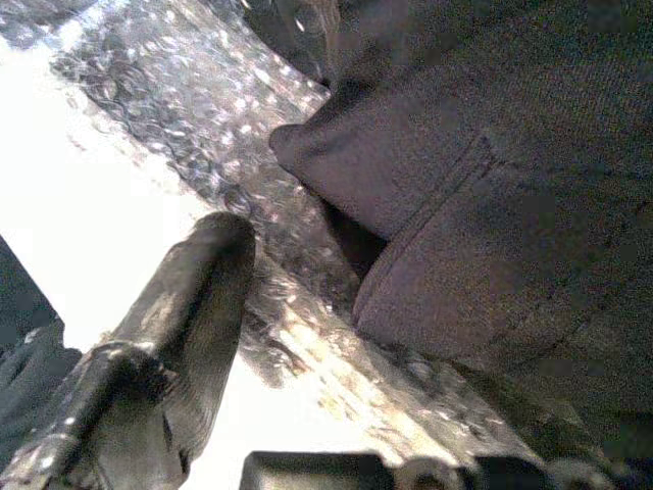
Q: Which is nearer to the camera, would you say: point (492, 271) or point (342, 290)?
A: point (492, 271)
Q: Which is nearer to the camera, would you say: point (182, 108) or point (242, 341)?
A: point (242, 341)
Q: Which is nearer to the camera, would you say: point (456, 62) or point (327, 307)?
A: point (456, 62)
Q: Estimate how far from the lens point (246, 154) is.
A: 0.120 m
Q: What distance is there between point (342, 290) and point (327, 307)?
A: 0.006 m
